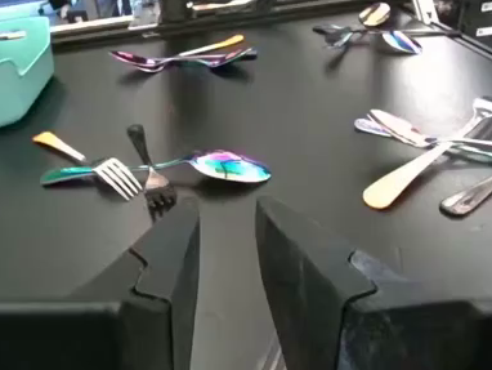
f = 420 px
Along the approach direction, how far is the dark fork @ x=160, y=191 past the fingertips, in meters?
Around 0.207 m
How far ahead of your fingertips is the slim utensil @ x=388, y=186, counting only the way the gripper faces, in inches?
Around 6.9 in
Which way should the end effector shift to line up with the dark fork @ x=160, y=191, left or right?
Left
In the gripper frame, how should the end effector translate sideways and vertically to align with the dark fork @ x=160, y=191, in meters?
Left: 0.033 m and down: 0.096 m
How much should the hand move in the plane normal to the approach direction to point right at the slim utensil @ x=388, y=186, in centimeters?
Right: 13.3 cm and down: 7.6 cm
